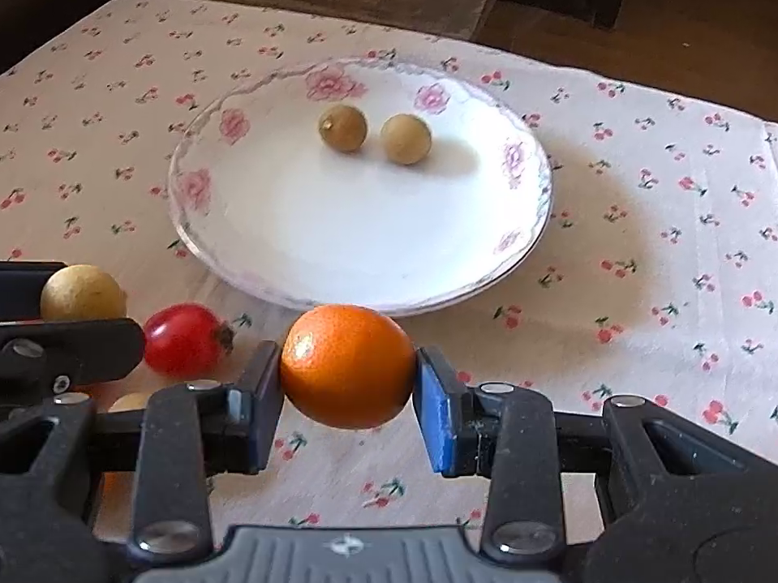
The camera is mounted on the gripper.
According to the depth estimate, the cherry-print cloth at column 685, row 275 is 27.4 cm from the camera.
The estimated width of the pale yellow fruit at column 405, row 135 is 2.7 cm.
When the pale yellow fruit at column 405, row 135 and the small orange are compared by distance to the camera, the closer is the small orange.
